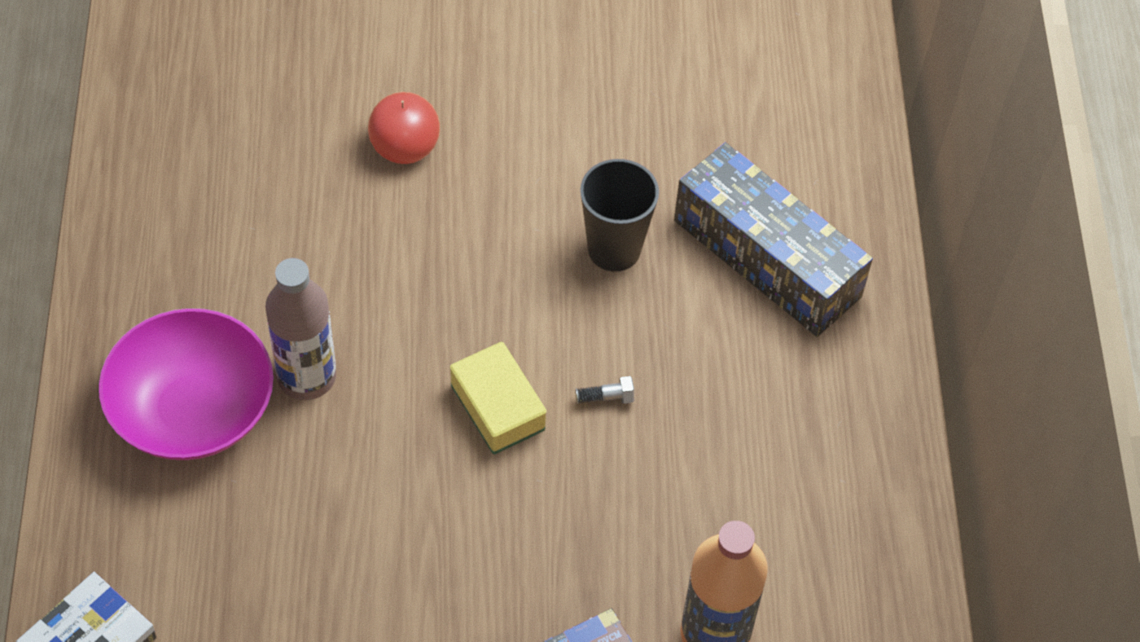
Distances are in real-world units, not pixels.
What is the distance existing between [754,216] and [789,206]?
38mm

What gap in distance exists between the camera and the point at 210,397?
2056 millimetres

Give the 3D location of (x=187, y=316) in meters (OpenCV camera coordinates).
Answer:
(-0.372, -0.004, 2.060)

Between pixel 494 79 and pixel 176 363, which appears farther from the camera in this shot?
pixel 494 79

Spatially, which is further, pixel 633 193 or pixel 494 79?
pixel 494 79

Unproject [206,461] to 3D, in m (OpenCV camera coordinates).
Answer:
(-0.347, 0.134, 2.024)

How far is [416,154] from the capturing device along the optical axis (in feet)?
7.157

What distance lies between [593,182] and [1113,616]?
74.2 centimetres

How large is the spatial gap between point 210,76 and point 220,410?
1.360 feet

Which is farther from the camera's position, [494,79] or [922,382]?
[494,79]

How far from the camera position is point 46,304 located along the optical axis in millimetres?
2857

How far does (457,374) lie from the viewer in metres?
2.040

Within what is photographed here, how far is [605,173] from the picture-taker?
2.111 metres

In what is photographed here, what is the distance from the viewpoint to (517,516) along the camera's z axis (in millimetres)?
2003

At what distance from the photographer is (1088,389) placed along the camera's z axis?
1.652m

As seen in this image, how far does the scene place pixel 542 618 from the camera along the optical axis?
1.948 meters

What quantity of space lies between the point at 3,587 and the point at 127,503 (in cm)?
71.7
